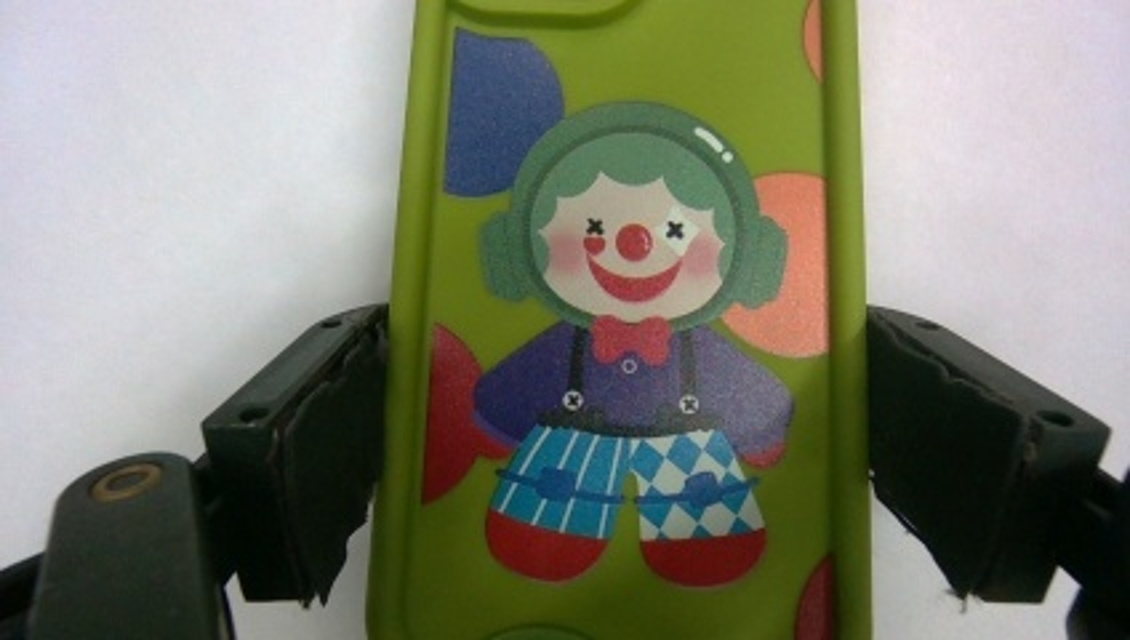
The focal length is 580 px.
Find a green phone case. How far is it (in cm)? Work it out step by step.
Position in the image: (627, 332)
Edges: (390, 320), (862, 320)
Size in the image = 862 - 390 = 472 px
Real size ≈ 6.9 cm
Distance = focal length * real size / size in the image = 580 * 6.9 / 472 = 8.5 cm
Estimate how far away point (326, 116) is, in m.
0.132
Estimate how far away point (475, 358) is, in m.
0.085
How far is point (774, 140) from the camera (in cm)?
8.9
